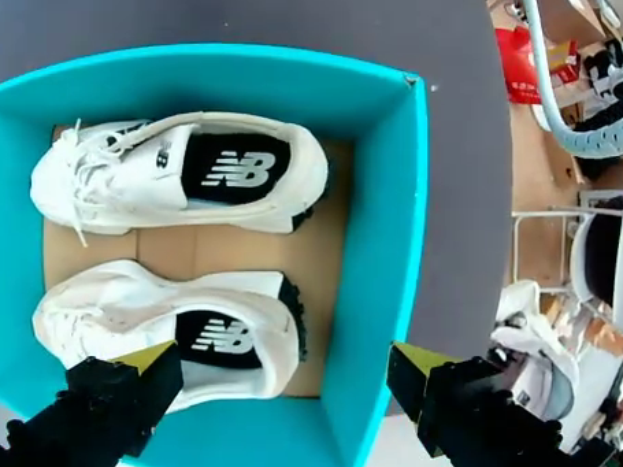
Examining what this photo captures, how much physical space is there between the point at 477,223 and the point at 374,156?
188 mm

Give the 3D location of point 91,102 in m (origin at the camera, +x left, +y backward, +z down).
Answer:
(0.188, -0.178, -0.117)

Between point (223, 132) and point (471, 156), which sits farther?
point (471, 156)

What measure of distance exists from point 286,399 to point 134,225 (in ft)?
0.773

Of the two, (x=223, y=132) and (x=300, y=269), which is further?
(x=300, y=269)

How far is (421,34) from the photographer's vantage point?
0.291 meters

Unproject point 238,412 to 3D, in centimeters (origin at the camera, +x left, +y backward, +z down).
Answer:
(6.9, -24.3, 17.9)

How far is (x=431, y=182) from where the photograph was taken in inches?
11.93

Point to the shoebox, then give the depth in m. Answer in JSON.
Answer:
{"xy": [378, 244], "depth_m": 0.200}

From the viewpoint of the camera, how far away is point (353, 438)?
0.582 feet

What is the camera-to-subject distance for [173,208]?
166mm

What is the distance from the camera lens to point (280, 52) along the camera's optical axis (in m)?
0.138

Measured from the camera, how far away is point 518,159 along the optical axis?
3.885 ft

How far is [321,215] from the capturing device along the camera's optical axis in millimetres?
283

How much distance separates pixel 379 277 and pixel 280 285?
100 mm

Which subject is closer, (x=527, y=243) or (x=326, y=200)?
(x=326, y=200)

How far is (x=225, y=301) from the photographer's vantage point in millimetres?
189

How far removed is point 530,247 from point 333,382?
4.965 ft
